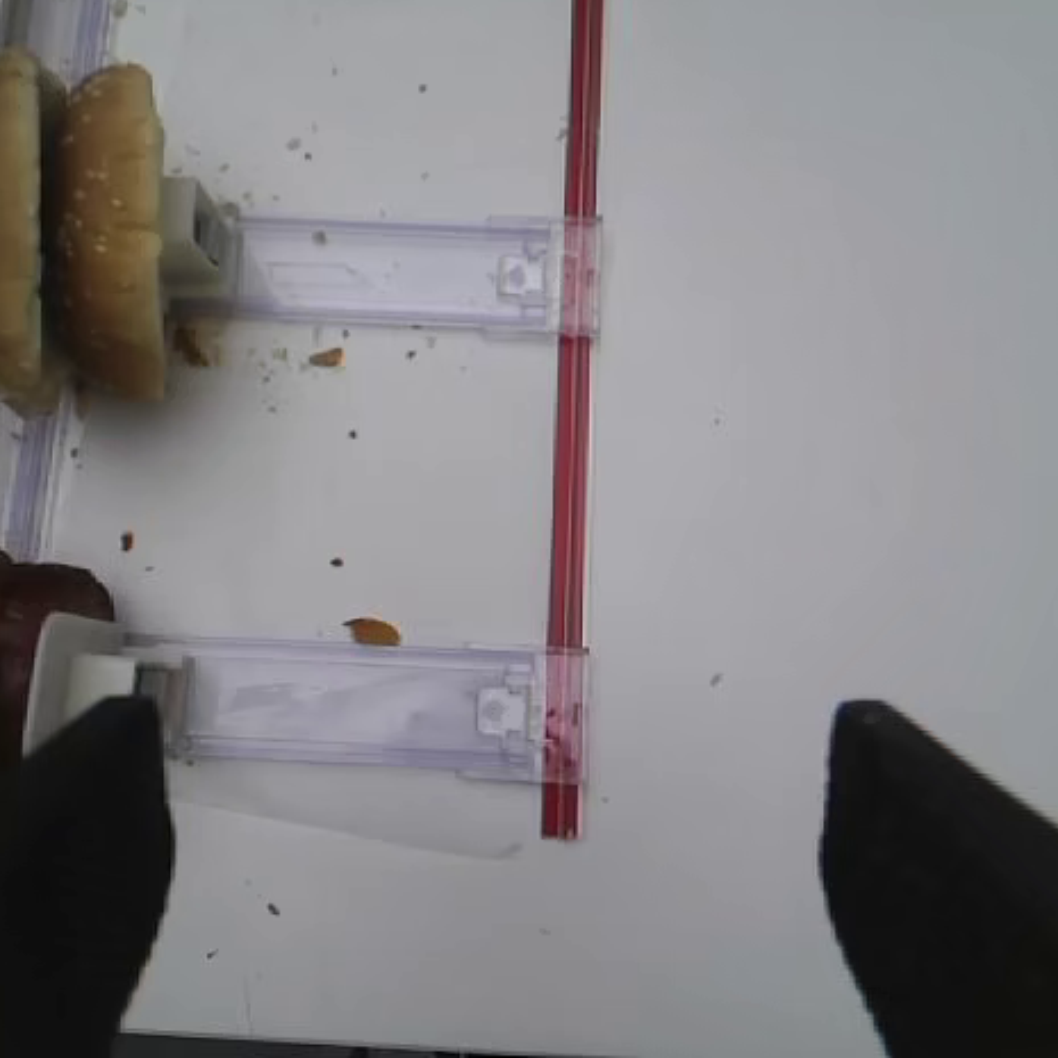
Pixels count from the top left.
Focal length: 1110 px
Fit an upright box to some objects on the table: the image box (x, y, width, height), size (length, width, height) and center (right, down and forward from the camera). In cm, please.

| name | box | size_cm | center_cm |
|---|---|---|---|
| clear plastic rail | [166, 200, 435, 139] | [13.1, 3.9, 1.6] | [-4.4, -8.4, 34.1] |

